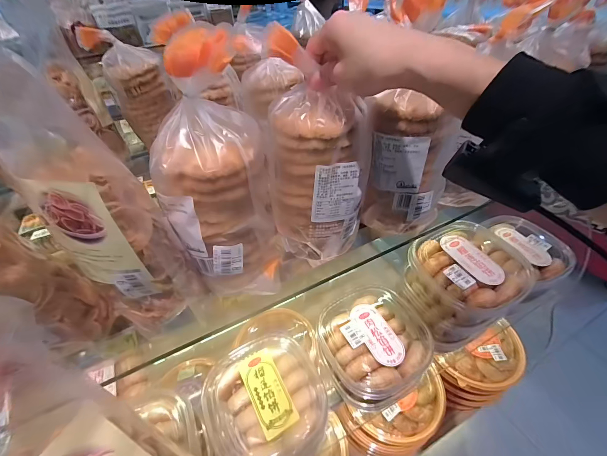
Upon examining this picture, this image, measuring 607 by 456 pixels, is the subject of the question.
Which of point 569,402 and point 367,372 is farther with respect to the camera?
point 569,402

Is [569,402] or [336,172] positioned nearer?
[336,172]

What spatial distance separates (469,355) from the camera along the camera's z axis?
2.308 feet

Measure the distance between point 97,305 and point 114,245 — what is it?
11.7 cm

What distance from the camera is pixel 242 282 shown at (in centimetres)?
31.3

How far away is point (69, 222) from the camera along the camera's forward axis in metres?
0.204

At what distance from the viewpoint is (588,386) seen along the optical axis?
1154 mm

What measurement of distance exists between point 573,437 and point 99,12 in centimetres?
295.2

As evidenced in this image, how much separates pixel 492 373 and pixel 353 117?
752mm

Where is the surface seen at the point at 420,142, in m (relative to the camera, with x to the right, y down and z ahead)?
(0.124, -0.091, 0.302)

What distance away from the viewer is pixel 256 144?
0.258 metres

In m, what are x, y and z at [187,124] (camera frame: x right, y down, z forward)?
(-0.095, -0.085, 0.233)

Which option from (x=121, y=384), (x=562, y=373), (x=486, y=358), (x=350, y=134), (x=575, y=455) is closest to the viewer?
(x=350, y=134)

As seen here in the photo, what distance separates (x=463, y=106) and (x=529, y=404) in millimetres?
1596

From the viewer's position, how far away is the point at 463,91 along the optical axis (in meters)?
0.183

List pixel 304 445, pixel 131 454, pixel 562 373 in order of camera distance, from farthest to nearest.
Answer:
pixel 562 373
pixel 304 445
pixel 131 454

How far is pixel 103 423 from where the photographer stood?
0.155 m

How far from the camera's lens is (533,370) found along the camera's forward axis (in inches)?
50.05

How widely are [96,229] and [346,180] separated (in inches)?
8.61

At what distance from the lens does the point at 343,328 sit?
0.468 m

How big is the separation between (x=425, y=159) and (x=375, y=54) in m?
0.147

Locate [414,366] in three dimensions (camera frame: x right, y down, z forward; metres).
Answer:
(0.169, 0.212, 0.433)

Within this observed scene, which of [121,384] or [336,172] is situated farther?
[121,384]
